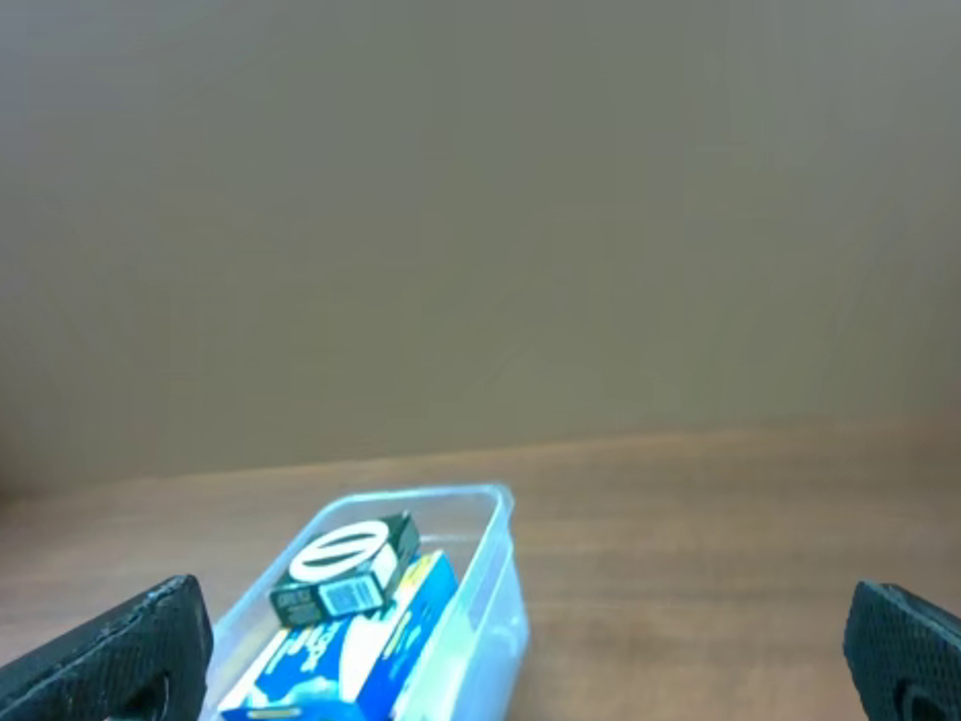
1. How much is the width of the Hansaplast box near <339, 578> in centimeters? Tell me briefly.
7.7 centimetres wide.
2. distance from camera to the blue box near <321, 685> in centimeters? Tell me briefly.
Looks like 31.0 centimetres.
